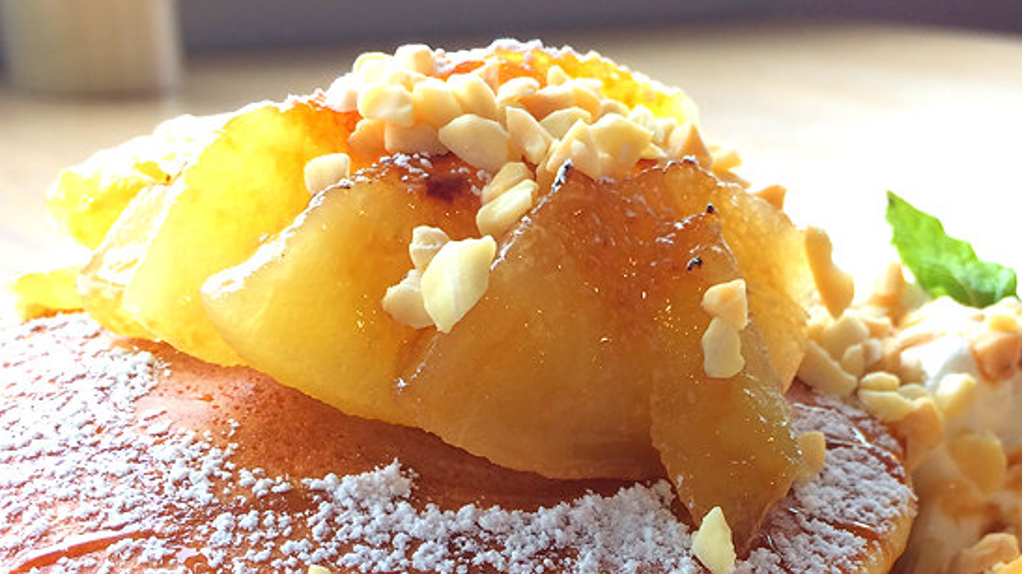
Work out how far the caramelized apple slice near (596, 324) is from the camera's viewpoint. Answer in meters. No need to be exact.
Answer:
0.25 m
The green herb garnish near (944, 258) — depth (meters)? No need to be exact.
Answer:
0.32 m
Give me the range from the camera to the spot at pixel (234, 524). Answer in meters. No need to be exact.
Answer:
0.24 m
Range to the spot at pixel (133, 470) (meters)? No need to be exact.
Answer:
0.25 m
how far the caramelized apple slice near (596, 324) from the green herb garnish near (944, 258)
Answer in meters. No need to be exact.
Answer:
0.09 m
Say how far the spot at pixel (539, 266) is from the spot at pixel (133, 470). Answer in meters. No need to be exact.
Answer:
0.05 m
